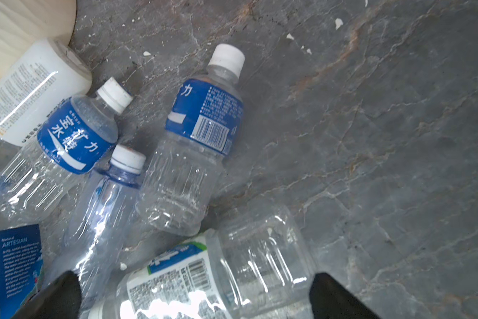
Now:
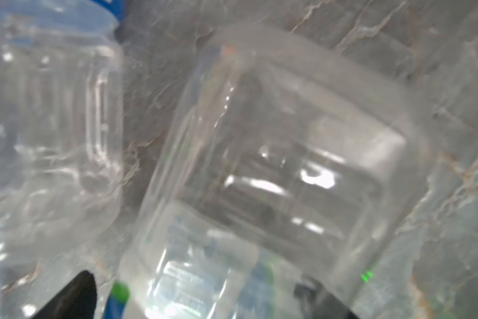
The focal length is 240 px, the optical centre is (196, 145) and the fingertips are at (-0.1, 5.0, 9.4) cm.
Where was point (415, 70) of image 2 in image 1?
[349, 220]
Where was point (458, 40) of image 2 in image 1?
[371, 215]
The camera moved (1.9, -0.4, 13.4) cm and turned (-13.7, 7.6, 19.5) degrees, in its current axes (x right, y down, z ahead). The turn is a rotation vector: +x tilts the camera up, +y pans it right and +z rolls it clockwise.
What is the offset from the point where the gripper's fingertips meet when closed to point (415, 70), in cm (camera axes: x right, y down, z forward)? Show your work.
In image 1: (349, 220)
Lens distortion: small
Corrected for the turn = (349, 220) rotated by (13.7, -7.6, -19.5) degrees = (311, 114)
Disparity in x = 311 − 415 = -104 px
Pixels from centre = 311 − 196 = 115 px
Depth = (focal length × move right − pixels from centre × move ahead) / disparity = (240 × 1.9 − 115 × 13.4) / (-104) = (456 − 1541) / (-104) = -1085 / (-104) = 10.4 cm
Right of the camera ≈ 9.6 cm
Down from the camera ≈ -3.1 cm
Offset = (right, down, depth) − fingertips = (9.6, -3.1, 10.4) − (-0.1, 5.0, 9.4) = (9.7, -8.1, 1.0) cm
If I closed now, would that point be between the fingertips? no
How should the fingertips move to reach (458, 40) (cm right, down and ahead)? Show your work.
In image 1: (371, 215)
Lens distortion: small
Corrected for the turn = (371, 215) rotated by (13.7, -7.6, -19.5) degrees = (328, 103)
Disparity in x = 328 − 458 = -130 px
Pixels from centre = 328 − 196 = 132 px
Depth = (focal length × move right − pixels from centre × move ahead) / disparity = (240 × 1.9 − 132 × 13.4) / (-130) = (456 − 1768.8) / (-130) = -1312.8 / (-130) = 10.1 cm
Right of the camera ≈ 11.1 cm
Down from the camera ≈ -4.1 cm
Offset = (right, down, depth) − fingertips = (11.1, -4.1, 10.1) − (-0.1, 5.0, 9.4) = (11.2, -9.1, 0.7) cm
If I closed now, would that point be between the fingertips? no
